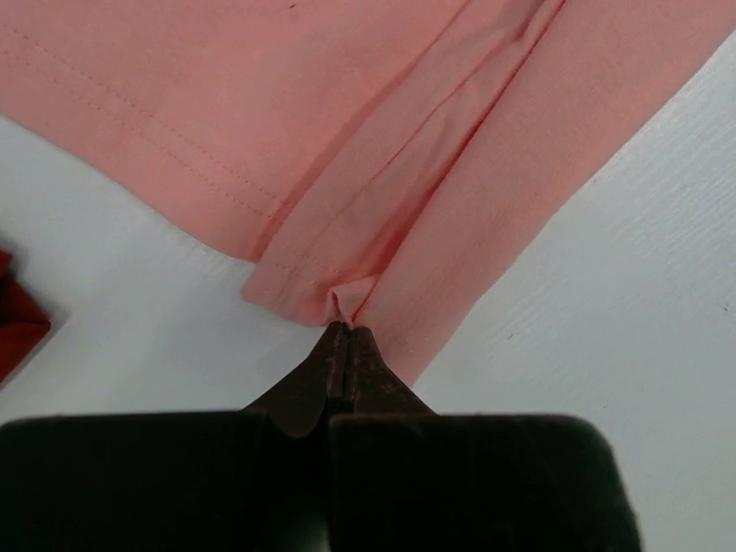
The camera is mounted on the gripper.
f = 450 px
> Find the depth of the red shirt near (x=15, y=328). No need to be exact.
6 in
> Estimate the distance that separates the surface at (x=508, y=392) and the red shirt near (x=15, y=328). No need to be exact.
7 in
> What's the camera-distance offset of the surface at (x=508, y=392) beyond the surface at (x=121, y=37)? No need to be exact.
2 in
